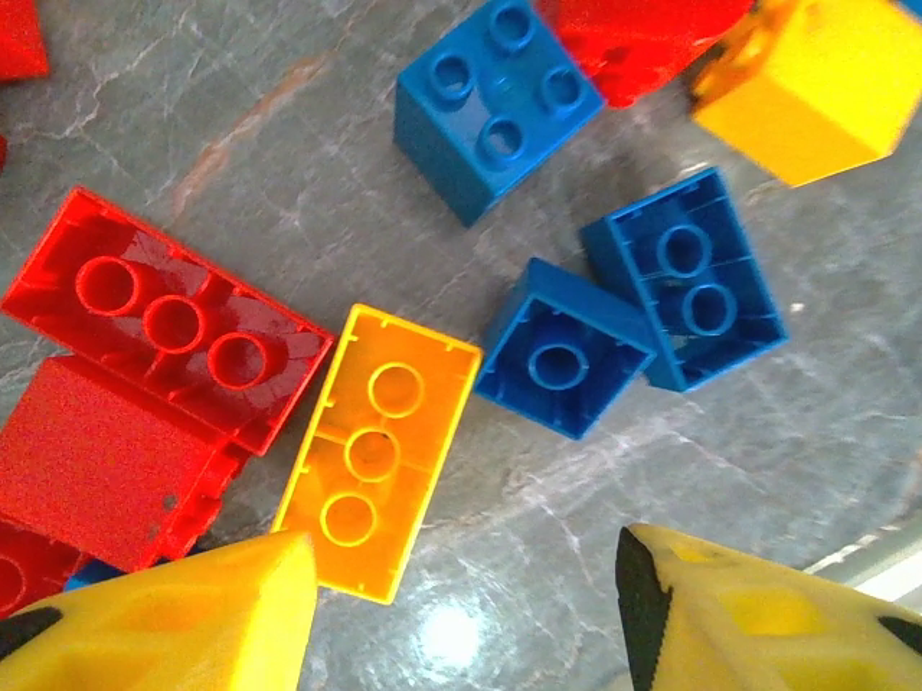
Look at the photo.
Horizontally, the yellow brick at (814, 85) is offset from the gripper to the right.
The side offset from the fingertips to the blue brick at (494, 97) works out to 0.6 centimetres to the right.
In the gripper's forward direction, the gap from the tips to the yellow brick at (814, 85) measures 7.8 centimetres.
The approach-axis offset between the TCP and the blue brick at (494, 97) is 5.6 centimetres.
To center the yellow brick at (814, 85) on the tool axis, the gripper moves 8.2 centimetres to the right and 7.0 centimetres up.
